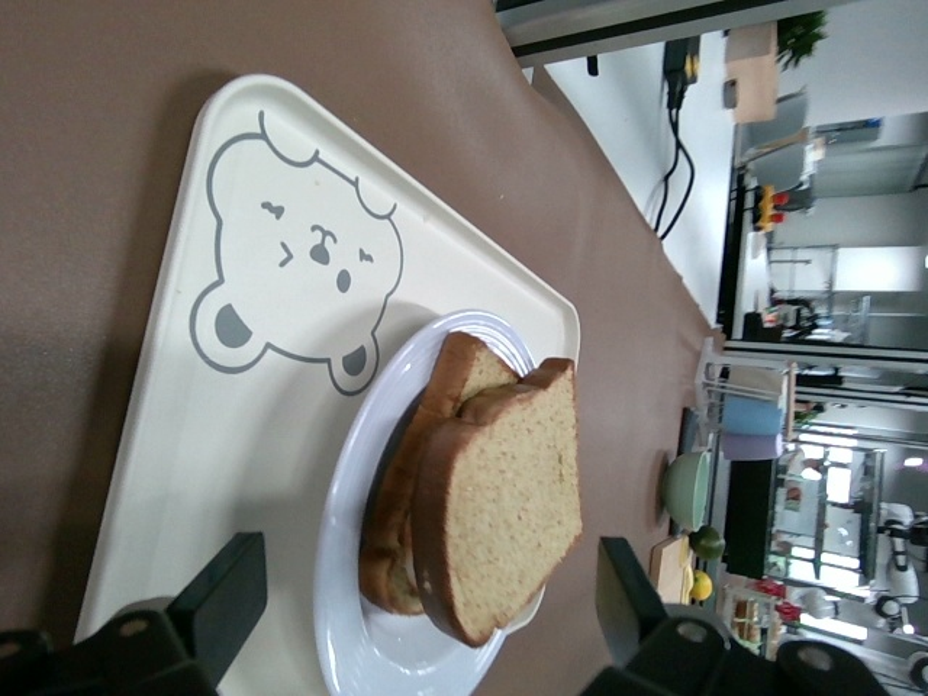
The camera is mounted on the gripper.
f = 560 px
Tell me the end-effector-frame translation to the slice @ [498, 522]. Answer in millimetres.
24 mm to the right, 25 mm down, 96 mm forward.
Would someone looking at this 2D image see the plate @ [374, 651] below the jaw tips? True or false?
True.
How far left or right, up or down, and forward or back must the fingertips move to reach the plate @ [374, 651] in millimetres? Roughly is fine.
34 mm to the left, 86 mm down, 91 mm forward.
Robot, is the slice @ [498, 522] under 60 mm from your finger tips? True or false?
False.
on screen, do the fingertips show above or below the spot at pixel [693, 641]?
Above.
